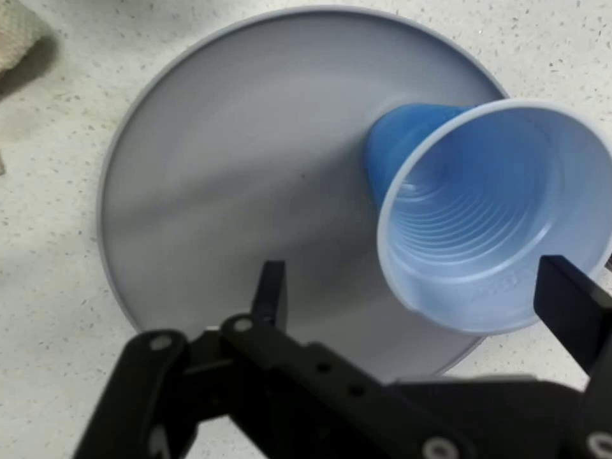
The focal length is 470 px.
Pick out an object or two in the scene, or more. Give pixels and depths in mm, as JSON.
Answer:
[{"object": "gray plate", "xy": [230, 139], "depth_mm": 266}, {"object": "speckled counter", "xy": [26, 287], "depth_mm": 302}, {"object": "blue cup", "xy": [479, 198], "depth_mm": 240}]

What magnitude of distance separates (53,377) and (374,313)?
227 millimetres

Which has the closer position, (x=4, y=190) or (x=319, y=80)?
(x=319, y=80)

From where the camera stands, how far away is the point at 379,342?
33.0 centimetres

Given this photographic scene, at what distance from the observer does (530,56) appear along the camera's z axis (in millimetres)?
258

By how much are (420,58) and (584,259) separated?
13.3 centimetres

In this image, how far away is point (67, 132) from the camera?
0.26m

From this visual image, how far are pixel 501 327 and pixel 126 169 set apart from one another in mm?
207

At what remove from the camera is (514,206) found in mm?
217

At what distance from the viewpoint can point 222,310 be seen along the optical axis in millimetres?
312

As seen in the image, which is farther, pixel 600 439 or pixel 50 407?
pixel 50 407

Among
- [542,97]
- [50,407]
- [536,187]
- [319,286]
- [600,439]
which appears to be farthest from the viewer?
[50,407]

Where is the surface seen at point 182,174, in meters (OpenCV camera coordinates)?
(-0.072, -0.032, 0.272)

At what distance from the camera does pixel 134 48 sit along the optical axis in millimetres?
246

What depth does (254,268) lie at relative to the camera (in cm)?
30.1

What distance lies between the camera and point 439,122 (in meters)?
0.16

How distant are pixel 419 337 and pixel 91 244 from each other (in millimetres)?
226

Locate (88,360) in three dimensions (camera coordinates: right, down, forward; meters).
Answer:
(-0.149, 0.090, 0.328)
